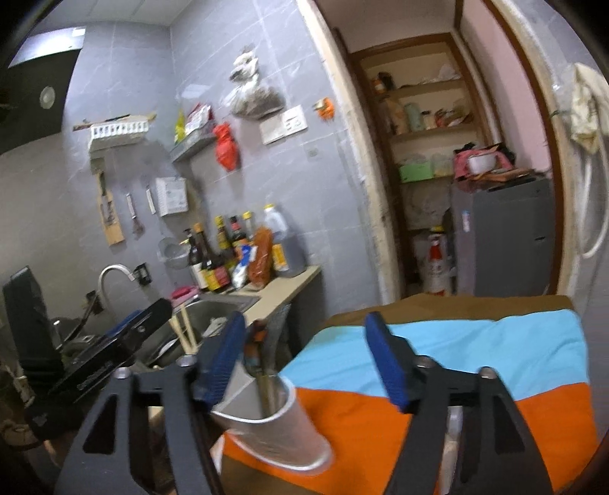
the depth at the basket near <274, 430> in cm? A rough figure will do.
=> 15
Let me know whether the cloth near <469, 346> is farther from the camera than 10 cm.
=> Yep
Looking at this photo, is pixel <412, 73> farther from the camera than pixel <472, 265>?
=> Yep
